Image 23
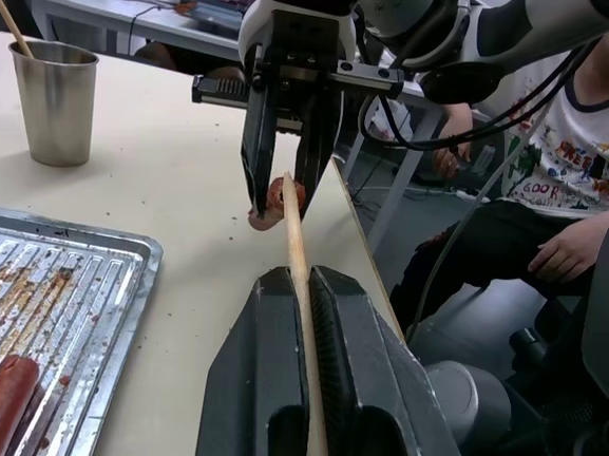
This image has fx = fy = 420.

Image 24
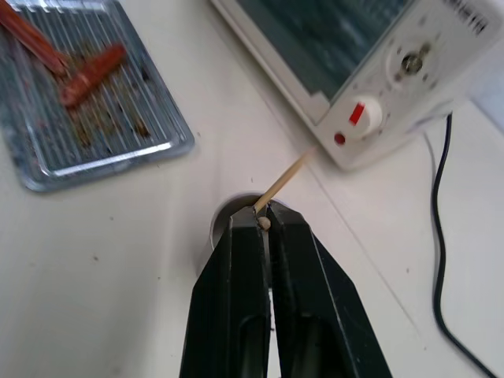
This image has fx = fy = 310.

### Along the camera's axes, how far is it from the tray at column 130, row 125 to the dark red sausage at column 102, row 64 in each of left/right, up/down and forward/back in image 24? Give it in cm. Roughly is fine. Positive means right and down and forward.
-3, -6, 1

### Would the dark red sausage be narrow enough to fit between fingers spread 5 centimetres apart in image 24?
Yes

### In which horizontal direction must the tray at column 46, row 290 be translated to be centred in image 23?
right

